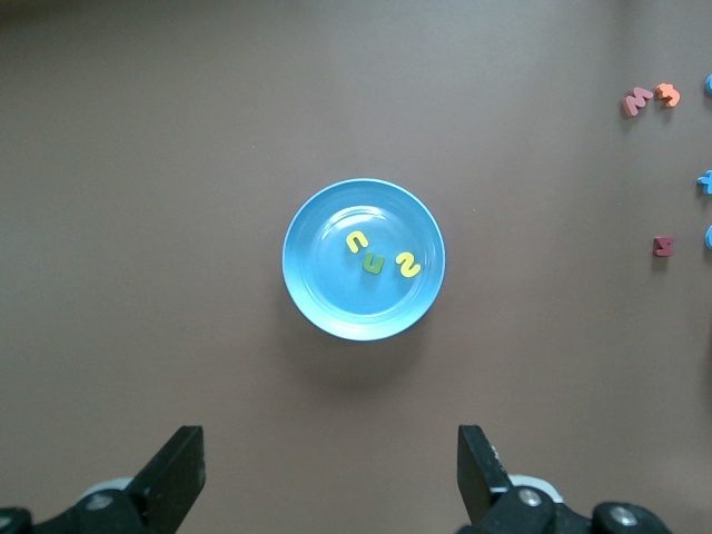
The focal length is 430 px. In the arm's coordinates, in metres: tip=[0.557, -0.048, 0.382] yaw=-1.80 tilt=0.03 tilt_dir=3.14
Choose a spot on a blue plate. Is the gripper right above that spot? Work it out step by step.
Blue plate: pixel (364, 284)
Spot straight below the gripper: (349, 285)
Offset right in the image ≈ 0.019 m
Offset up in the image ≈ 0.001 m
Image right, in the arm's axes = (cos(yaw), sin(yaw)) = (cos(-1.80), sin(-1.80)) = (-0.227, -0.974)
Image up, in the arm's axes = (-sin(yaw), cos(yaw)) = (0.974, -0.227)
Move = offset right × image right + offset up × image up = 0.019 × (-0.227, -0.974) + 0.001 × (0.974, -0.227) = (-0.003, -0.019) m
New position = tip + move = (0.557, -0.048) + (-0.003, -0.019) = (0.554, -0.067) m
Distance to move = √((-0.003)² + (-0.019)²) = 0.019 m
Lined up (within 0.02 m)? 0.019 < 0.02, so yes
